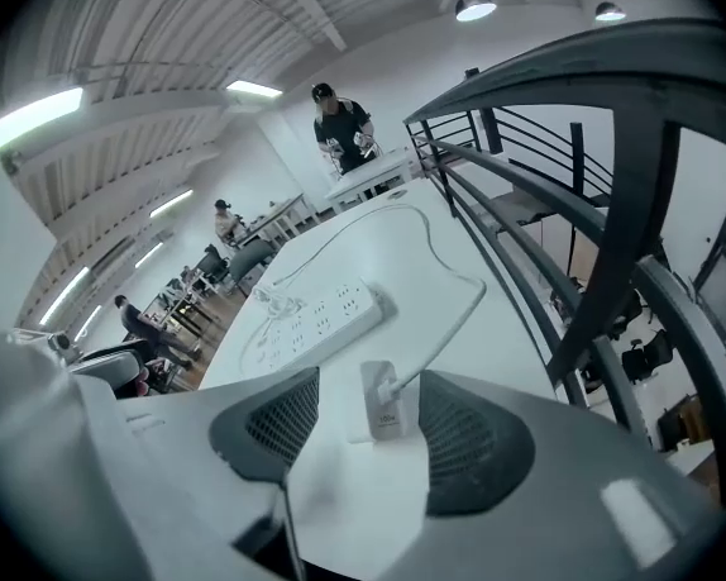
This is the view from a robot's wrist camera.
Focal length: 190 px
Q1. Which one is more in the foreground, the spot at (x=361, y=449) or the spot at (x=276, y=229)?
A1. The spot at (x=361, y=449).

Q2. Tell me if the spot at (x=507, y=313) is nearer to the camera than 9 cm.
A2. No.

Q3. Is the spot at (x=466, y=370) further back in the scene than the spot at (x=332, y=379)?
A3. No.

Q4. Quick one: depth of the spot at (x=203, y=344)?
A4. 269.5 cm.

Q5. What's the distance to the spot at (x=401, y=128) from the camera position?
A5. 260.1 cm.

